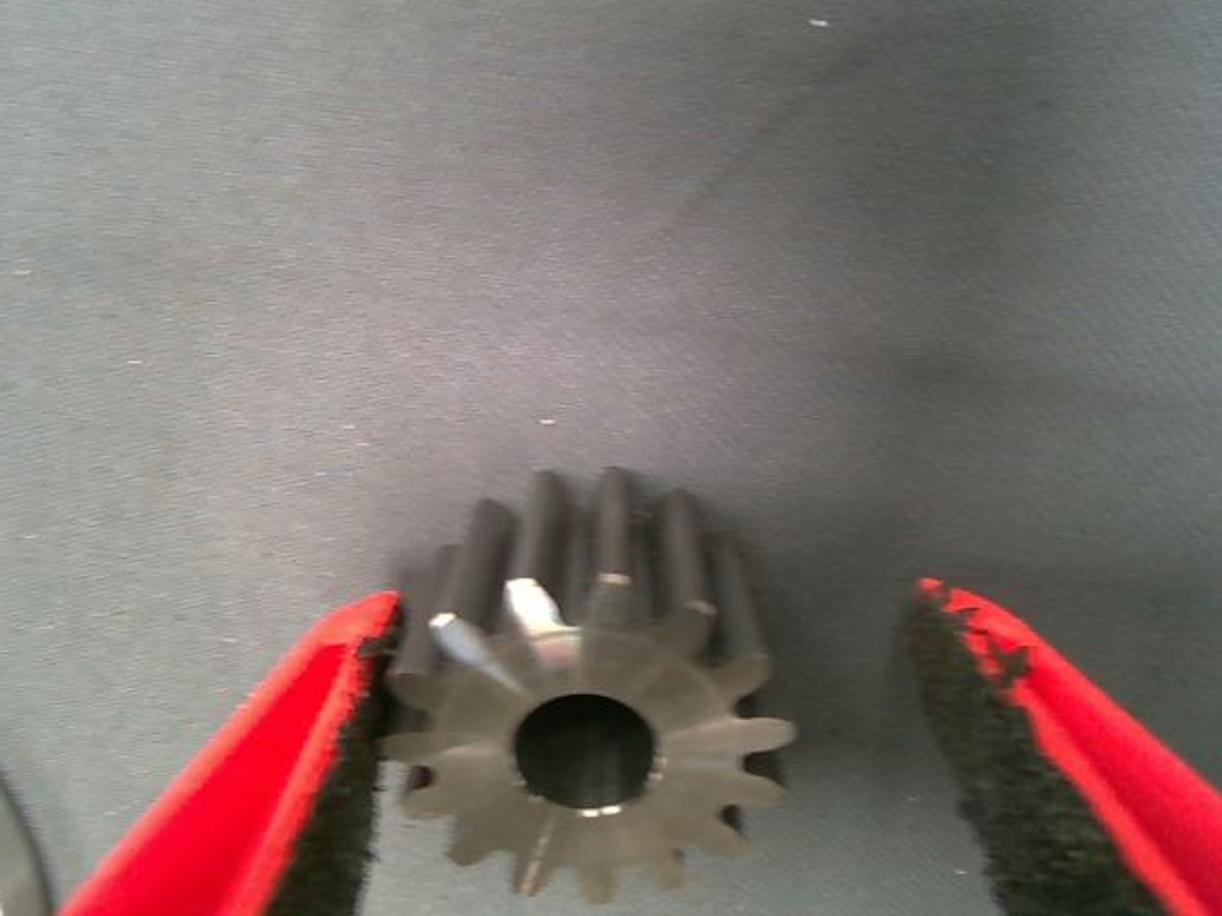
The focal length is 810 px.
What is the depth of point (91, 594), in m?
0.104
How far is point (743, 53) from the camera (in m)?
0.084
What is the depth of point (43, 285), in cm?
9.3
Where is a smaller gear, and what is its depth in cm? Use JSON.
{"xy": [587, 743], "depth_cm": 8.9}
